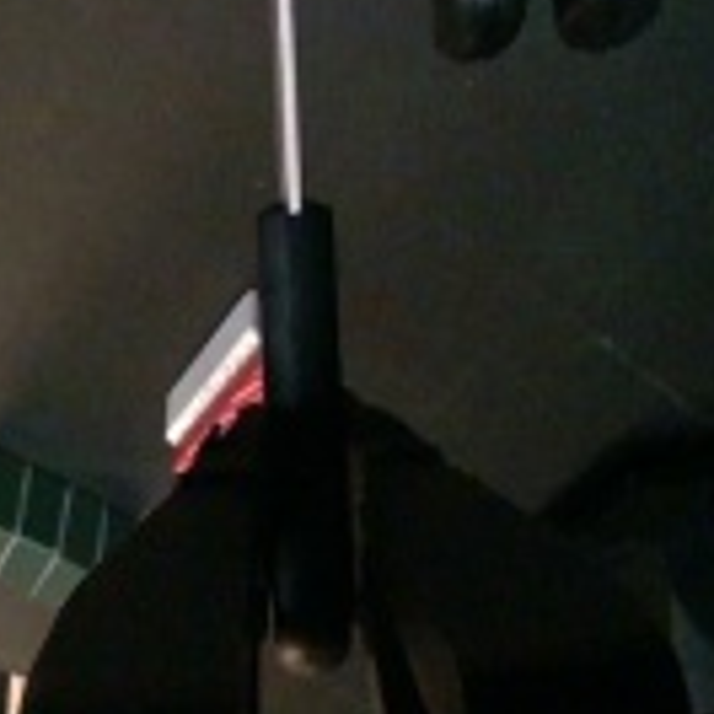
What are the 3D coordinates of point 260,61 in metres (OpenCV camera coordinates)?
(-0.037, -0.084, 0.319)

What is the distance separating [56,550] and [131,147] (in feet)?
0.575

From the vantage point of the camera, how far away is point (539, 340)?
16.35 inches

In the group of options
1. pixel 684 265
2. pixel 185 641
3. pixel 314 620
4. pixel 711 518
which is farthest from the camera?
pixel 711 518

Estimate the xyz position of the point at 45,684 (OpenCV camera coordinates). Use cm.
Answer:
(-2.7, 2.2, 7.2)

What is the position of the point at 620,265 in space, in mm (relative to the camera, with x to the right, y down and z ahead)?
(117, -31, 393)

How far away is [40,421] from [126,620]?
0.364 metres

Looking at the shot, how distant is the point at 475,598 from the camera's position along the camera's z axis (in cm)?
8.5

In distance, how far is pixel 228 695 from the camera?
73mm

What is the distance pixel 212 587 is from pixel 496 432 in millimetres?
373

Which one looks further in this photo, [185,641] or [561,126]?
[561,126]

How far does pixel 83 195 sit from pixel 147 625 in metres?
0.289

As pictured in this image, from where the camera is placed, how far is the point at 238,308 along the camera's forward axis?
0.383 metres

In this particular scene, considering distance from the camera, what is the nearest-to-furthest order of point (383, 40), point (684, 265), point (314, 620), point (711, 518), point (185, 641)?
1. point (185, 641)
2. point (314, 620)
3. point (383, 40)
4. point (684, 265)
5. point (711, 518)

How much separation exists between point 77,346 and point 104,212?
6.5 centimetres

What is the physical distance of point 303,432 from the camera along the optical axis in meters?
0.119

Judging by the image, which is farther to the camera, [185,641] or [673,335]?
[673,335]

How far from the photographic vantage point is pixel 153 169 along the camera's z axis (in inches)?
13.39

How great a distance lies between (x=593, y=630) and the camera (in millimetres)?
80

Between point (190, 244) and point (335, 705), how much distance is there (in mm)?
329

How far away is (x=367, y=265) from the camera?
37.9cm

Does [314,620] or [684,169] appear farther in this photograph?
[684,169]

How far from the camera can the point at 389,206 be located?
0.363 meters
